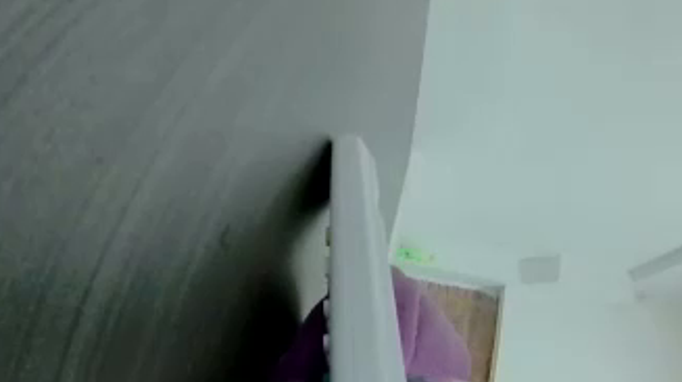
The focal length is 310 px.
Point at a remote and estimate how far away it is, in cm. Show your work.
Position in the image: (363, 293)
Edge pixels: (325, 303), (394, 299)
Apparent span = √((394 − 325)² + (303 − 299)²) = 69 px
Real span ≈ 2.2 cm
Depth = focal length × real span ÷ apparent span = 310 × 2.2 ÷ 69 = 9.9 cm
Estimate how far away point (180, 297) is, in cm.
7.2
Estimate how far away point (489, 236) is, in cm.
147.9
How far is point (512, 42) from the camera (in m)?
0.613
